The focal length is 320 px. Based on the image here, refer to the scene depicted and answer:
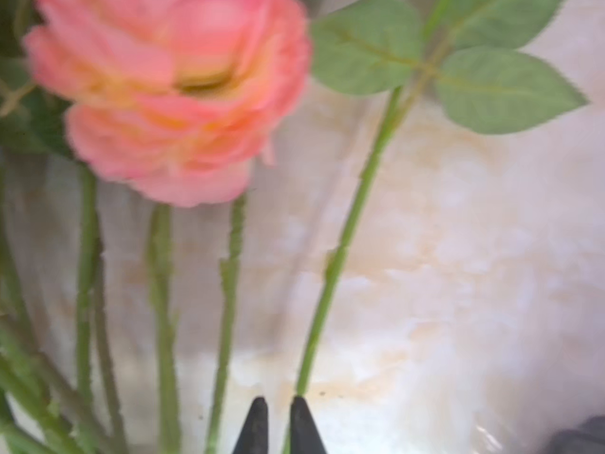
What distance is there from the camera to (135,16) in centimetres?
6.3

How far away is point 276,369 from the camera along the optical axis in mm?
137

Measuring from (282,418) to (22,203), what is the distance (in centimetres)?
14.3

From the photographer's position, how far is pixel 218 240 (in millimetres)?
138

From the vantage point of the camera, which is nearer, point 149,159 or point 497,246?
point 149,159

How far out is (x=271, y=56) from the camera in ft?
0.246

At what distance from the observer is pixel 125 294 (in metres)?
0.132

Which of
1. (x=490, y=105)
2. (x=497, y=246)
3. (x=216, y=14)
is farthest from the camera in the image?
(x=497, y=246)

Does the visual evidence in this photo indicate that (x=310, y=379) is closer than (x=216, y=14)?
No

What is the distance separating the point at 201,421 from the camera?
13.3 cm

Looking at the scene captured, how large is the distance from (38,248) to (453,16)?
194 mm

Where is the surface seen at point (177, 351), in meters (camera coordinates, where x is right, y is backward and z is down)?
(-0.055, -0.133, 0.050)

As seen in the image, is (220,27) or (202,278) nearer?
(220,27)

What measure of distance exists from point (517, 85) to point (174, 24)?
4.94 inches

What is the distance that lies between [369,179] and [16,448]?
0.171m

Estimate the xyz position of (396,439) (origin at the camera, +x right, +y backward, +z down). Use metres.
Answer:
(0.040, -0.140, 0.086)

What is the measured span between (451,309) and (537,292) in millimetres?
39

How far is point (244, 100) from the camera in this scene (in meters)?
0.073

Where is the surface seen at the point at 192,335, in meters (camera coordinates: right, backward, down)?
(-0.049, -0.134, 0.044)

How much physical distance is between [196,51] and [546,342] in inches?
6.86

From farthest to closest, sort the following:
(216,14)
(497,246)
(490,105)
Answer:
1. (497,246)
2. (490,105)
3. (216,14)

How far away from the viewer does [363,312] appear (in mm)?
142

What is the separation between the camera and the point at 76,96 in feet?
0.233
